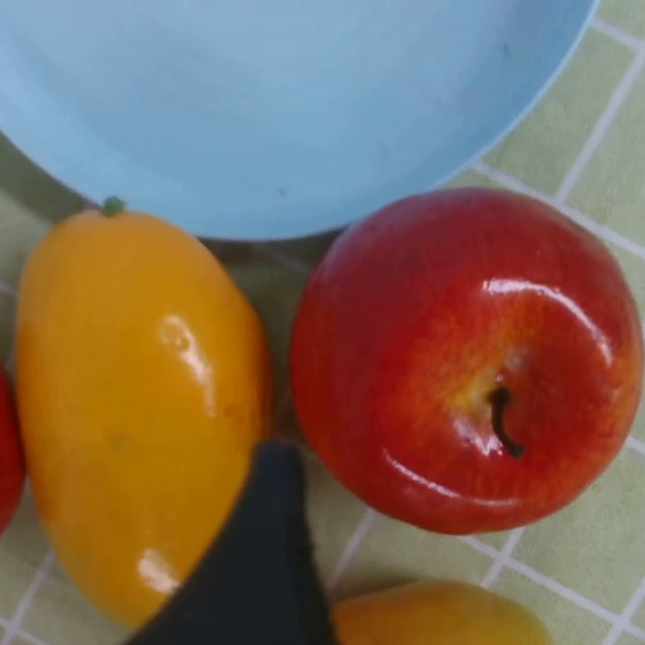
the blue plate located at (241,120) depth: 23 cm.
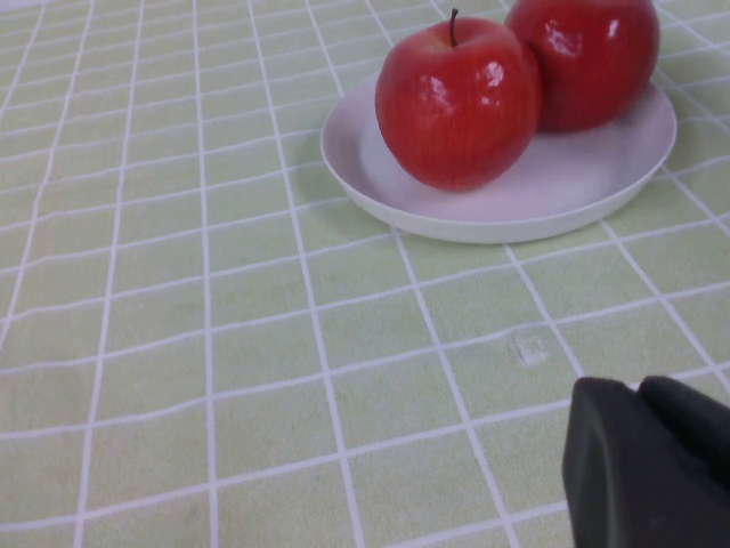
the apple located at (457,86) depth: 30 cm.
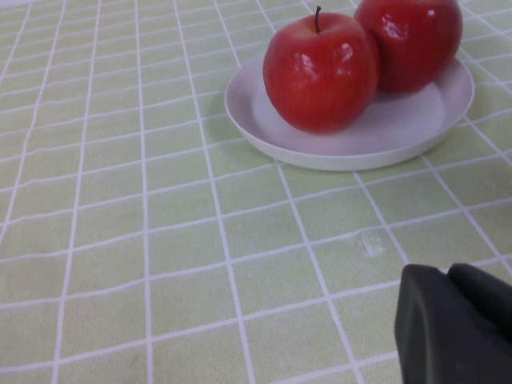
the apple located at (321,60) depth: 30 cm.
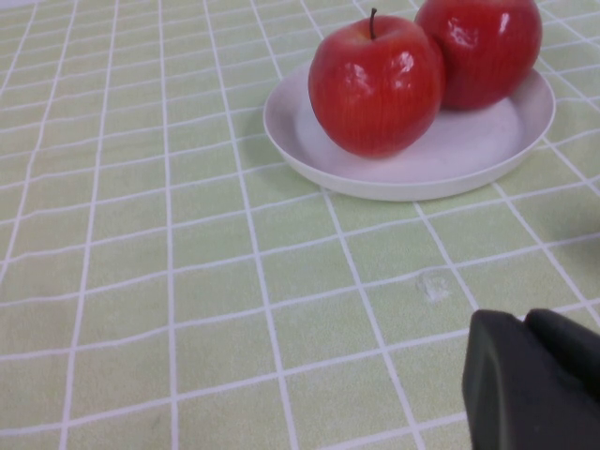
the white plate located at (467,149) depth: 35 cm.
